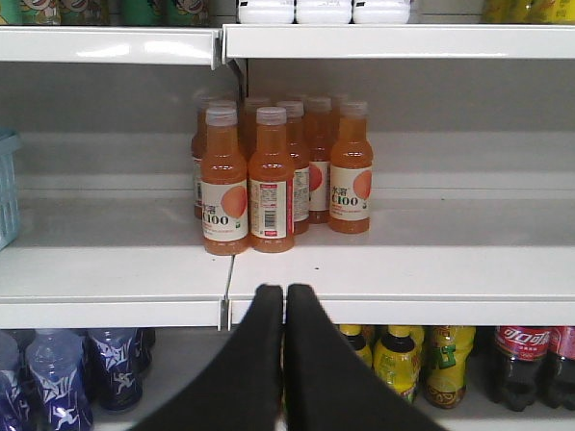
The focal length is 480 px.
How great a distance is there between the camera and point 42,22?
540 millimetres

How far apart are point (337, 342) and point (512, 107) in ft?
2.80

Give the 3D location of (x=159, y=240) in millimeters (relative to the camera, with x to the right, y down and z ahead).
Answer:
(-190, 36, 707)

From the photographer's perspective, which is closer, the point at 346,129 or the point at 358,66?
the point at 346,129

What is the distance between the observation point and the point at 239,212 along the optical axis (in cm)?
64.2

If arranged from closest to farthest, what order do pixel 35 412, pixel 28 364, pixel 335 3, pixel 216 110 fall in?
pixel 335 3 → pixel 216 110 → pixel 28 364 → pixel 35 412

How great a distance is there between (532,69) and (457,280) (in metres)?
0.43

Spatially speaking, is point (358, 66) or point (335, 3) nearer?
point (335, 3)

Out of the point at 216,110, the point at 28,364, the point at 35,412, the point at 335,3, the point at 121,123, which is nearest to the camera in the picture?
the point at 335,3

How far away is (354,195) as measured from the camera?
0.71 m

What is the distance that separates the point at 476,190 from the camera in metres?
0.88

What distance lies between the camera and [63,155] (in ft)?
2.77

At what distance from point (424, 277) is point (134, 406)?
20.52 inches

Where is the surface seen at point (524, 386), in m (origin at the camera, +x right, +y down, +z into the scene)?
(0.378, 0.273, 0.780)

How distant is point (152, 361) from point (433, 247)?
21.80 inches

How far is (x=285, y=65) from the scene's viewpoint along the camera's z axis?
79.9 cm

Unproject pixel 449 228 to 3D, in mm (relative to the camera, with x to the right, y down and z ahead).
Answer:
(254, 20, 754)

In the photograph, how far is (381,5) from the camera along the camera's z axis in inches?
20.27

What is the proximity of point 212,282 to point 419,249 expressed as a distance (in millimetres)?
298

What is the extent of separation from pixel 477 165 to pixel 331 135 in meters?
0.31

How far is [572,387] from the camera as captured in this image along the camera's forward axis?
781 millimetres

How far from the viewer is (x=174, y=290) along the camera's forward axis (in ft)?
1.89

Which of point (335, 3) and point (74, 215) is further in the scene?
point (74, 215)
